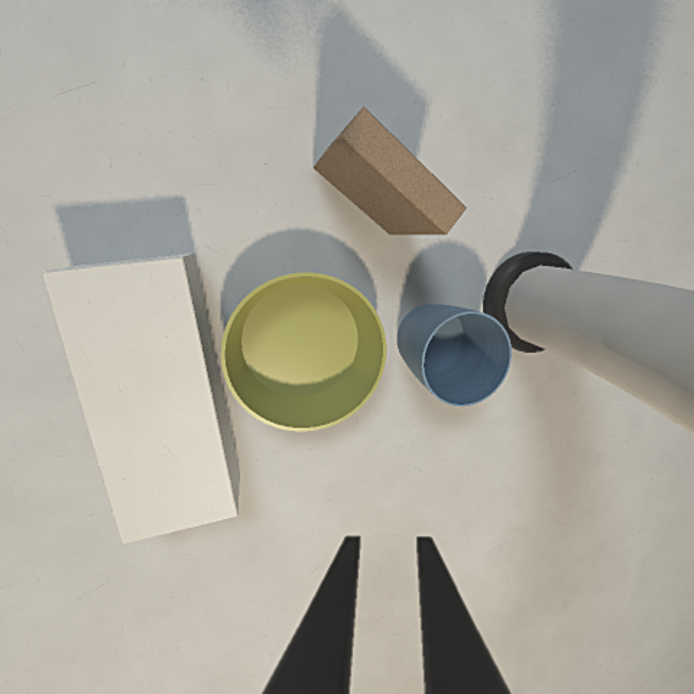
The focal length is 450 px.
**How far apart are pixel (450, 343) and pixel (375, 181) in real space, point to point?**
approximately 17.5 cm

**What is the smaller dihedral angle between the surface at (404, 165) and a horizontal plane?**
approximately 0 deg

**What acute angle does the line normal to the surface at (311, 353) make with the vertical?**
approximately 0 deg

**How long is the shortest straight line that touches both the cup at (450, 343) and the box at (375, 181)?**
approximately 5.9 cm

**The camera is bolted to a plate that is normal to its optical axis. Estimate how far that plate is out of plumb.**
approximately 72 deg

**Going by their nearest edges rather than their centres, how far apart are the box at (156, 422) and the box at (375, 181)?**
approximately 10.7 cm

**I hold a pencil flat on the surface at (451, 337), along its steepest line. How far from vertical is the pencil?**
approximately 90 deg

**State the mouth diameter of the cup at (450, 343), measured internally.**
approximately 6.8 cm

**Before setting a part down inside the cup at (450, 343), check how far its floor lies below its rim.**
approximately 6.9 cm

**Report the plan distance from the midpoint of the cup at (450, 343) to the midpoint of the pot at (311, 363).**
approximately 11.1 cm

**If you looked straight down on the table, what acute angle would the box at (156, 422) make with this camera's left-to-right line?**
approximately 83 deg

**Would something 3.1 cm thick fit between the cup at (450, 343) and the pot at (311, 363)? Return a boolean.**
false

